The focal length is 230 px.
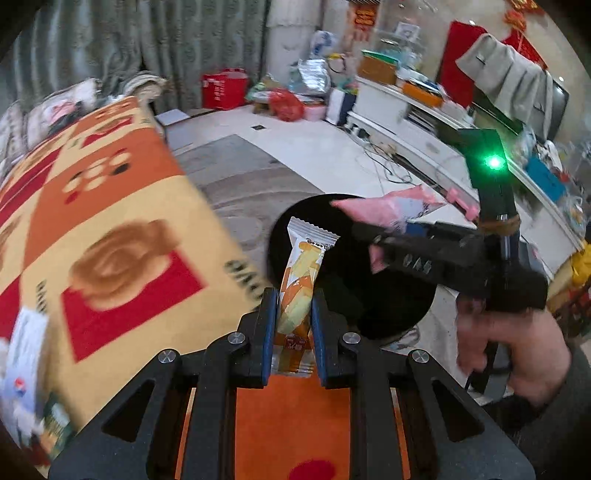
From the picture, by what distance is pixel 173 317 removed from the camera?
162 mm

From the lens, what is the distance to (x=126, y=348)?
0.14 meters

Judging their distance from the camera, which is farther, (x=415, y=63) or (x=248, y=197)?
(x=415, y=63)

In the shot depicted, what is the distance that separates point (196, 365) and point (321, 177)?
1.17m

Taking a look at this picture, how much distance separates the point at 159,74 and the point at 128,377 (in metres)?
2.05

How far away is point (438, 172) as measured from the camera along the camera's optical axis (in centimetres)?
122.3

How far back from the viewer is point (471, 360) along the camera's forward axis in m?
0.13

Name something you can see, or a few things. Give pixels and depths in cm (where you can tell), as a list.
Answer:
- black bin (388, 306)
- orange snack wrapper (301, 280): 11.3 cm

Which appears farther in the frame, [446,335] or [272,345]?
[446,335]

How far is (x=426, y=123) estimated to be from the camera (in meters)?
1.17

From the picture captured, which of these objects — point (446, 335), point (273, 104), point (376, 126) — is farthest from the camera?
point (273, 104)

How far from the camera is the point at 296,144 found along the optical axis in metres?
1.37

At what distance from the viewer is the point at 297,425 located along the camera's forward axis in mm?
122

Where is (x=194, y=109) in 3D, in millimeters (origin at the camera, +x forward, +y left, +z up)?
(1721, 910, 1234)

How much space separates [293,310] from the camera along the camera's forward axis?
0.10 metres

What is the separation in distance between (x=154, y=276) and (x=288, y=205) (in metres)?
0.83

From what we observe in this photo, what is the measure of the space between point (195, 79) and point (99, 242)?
2.06 meters

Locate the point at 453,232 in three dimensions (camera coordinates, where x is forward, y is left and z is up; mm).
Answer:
(171, -148, 9)
